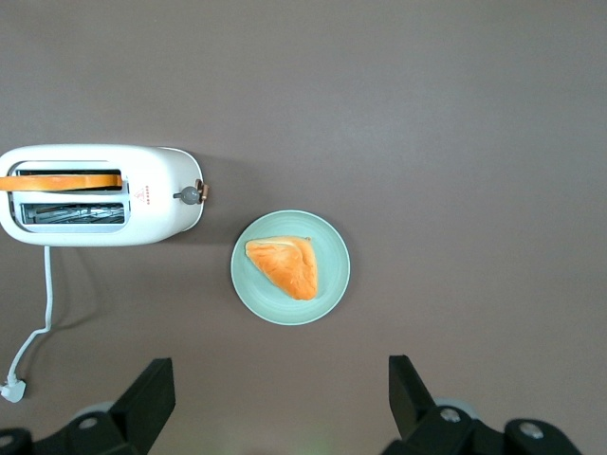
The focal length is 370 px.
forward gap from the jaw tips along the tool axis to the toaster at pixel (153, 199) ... 30.4 centimetres
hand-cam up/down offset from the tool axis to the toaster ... 5.0 centimetres up
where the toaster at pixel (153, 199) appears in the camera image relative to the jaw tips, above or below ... above
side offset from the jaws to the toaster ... 18.3 centimetres left
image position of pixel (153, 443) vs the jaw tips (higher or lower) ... lower
